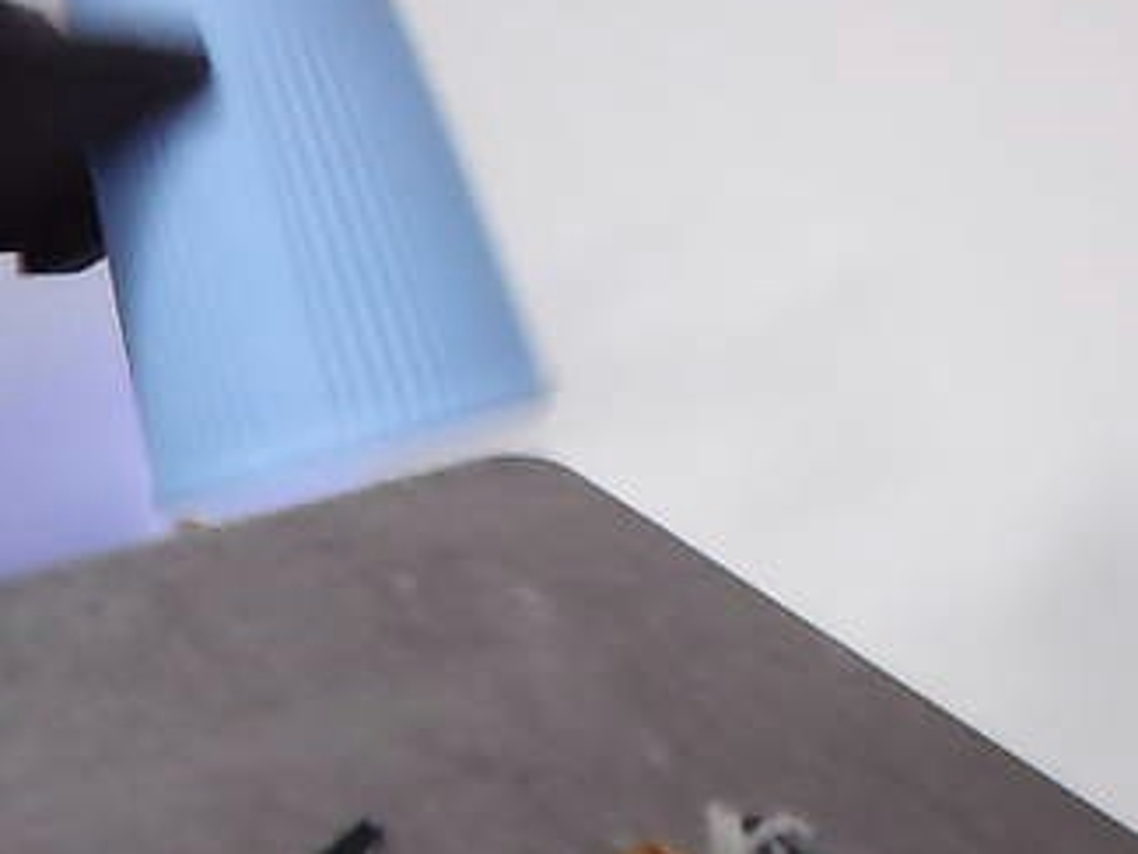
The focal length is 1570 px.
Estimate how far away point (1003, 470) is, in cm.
93.7
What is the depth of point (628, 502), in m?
1.188
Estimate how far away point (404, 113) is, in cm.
28.1
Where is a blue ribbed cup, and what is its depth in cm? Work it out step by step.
Position in the image: (320, 316)
Edge pixels: (102, 216), (437, 112)
Apparent size = √((437 - 102)² + (216 - 112)²) = 351 px
Real size ≈ 6.2 cm
Depth = focal length · real size / apparent size = 1570 · 6.2 / 351 = 27.7 cm
